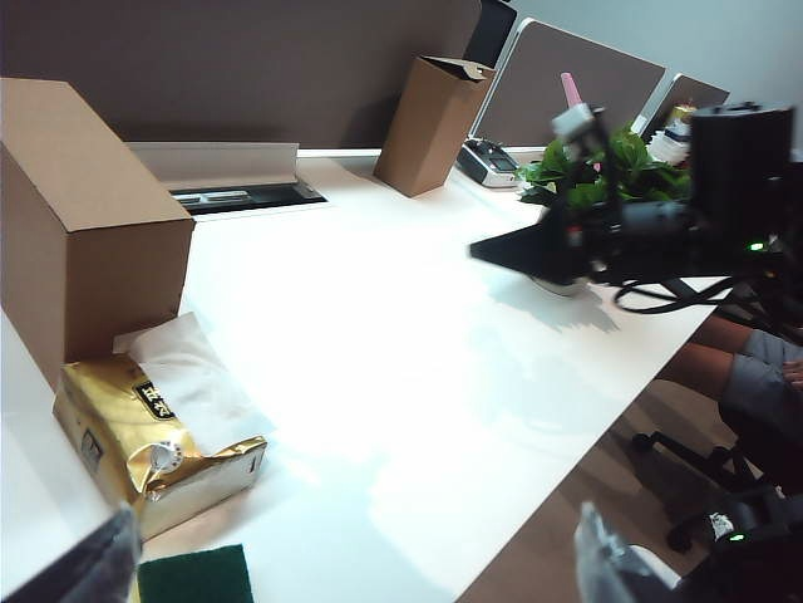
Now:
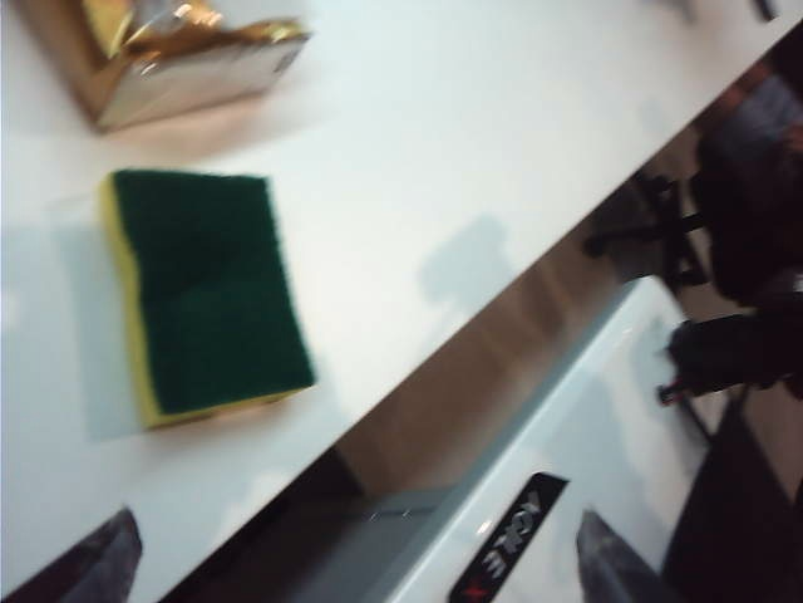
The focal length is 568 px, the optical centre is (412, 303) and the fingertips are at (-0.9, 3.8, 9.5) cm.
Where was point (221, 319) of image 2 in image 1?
out of view
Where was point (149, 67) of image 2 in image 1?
[160, 494]
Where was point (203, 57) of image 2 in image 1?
[194, 478]
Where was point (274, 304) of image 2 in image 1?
out of view
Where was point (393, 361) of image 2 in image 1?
out of view
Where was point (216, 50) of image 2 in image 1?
[202, 471]
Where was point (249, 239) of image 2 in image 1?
[229, 591]
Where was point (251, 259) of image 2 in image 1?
out of view
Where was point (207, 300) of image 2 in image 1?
out of view
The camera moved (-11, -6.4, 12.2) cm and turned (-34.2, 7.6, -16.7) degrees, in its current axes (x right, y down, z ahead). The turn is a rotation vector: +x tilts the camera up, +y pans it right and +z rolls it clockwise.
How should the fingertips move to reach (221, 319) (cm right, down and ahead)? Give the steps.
In image 1: out of view, so can't triangulate
Depth ≈ 24.0 cm
Right of the camera = (x - centre x) × depth / focal length = (221 - 412) × 24.0 / 568 = -8.1 cm
Down from the camera = (y - centre y) × depth / focal length = (319 - 303) × 24.0 / 568 = 0.7 cm
From the fingertips = (right, down, depth) - fingertips = (-8.1, 0.7, 24.0) - (-0.9, 3.8, 9.5) = (-7.2, -3.1, 14.5) cm
If I closed now, would that point be between the fingertips? no
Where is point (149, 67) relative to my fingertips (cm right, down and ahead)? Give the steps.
In image 1: (160, 494)
Lens distortion: small
Without the rotation = (160, 494) rotated by (34.2, -7.6, 16.7) degrees = (59, 47)
Parallax in x = 59 - 149 = -90 px
Pixels from centre = 59 - 412 = -353 px
Depth = (focal length × move right - pixels from centre × move ahead) / parallax = (568 × (-11) - (-353) × 12.2) / (-90) = (-6248 - (-4306.6)) / (-90) = -1941.4 / (-90) = 21.6 cm
Right of the camera = (x - centre x) × depth / focal length = (149 - 412) × 21.6 / 568 = -10.0 cm
Down from the camera = (y - centre y) × depth / focal length = (67 - 303) × 21.6 / 568 = -9.0 cm
From the fingertips = (right, down, depth) - fingertips = (-10.0, -9.0, 21.6) - (-0.9, 3.8, 9.5) = (-9.1, -12.8, 12.1) cm
If I closed now, would that point be between the fingertips? no
